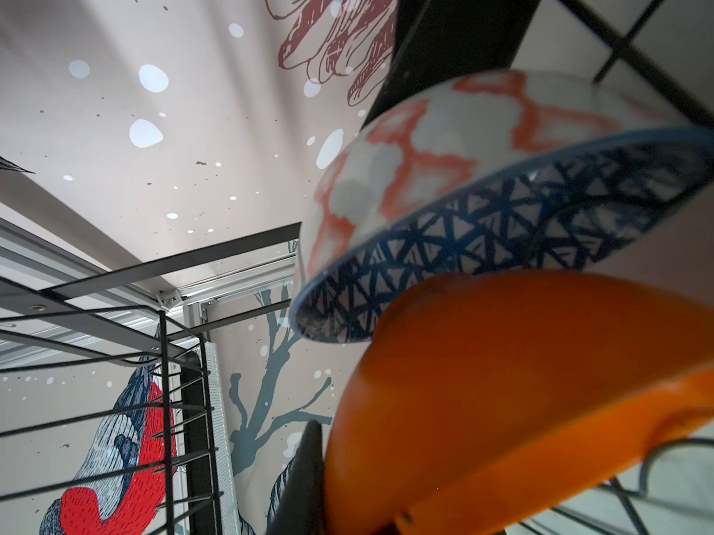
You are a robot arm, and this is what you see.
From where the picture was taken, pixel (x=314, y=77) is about 28.9 centimetres away.
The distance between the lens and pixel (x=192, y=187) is 36.2 centimetres.
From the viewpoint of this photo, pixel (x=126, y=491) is 49.1 centimetres away.
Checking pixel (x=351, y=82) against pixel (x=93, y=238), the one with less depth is pixel (x=351, y=82).
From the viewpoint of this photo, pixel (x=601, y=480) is 11.4 centimetres away.
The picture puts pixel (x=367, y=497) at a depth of 6.0 centimetres.
